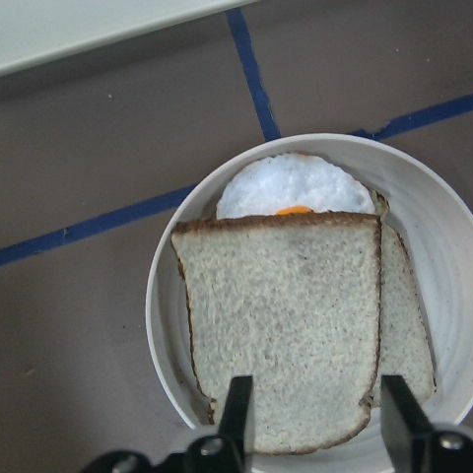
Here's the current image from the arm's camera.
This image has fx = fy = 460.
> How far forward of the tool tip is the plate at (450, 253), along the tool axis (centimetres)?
11.6 cm from the fingertips.
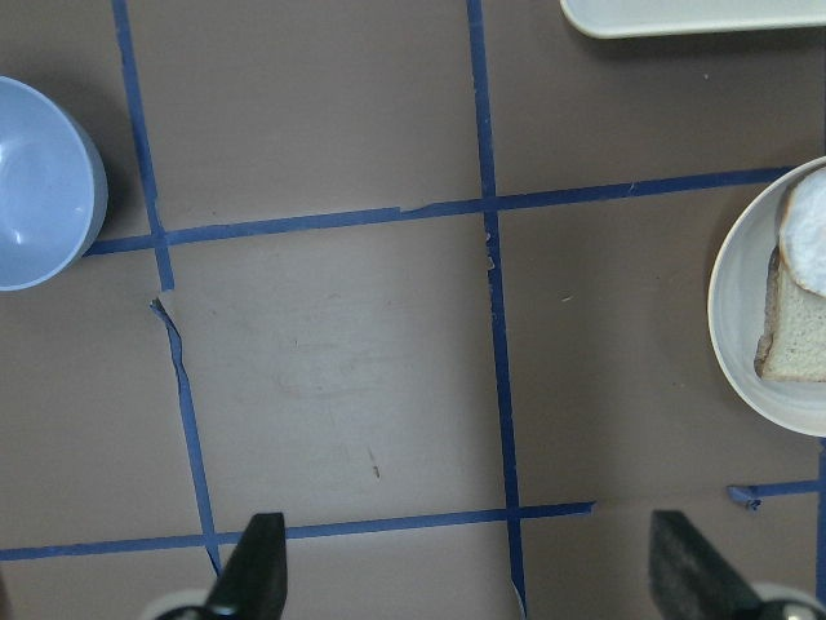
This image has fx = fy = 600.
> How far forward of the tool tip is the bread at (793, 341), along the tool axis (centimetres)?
26.7 cm from the fingertips.
